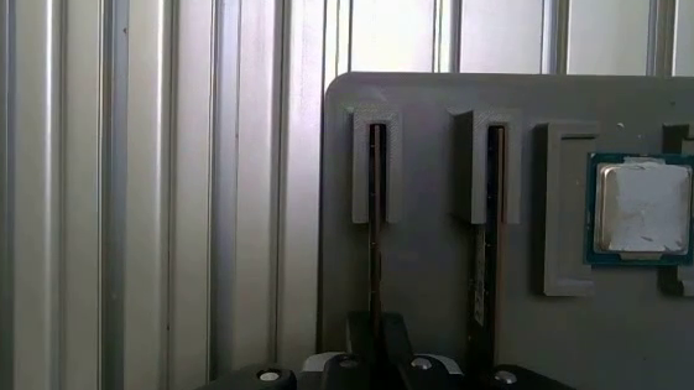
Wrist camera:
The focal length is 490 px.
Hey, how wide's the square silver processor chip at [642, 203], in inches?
1.3
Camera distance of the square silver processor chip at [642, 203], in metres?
0.158
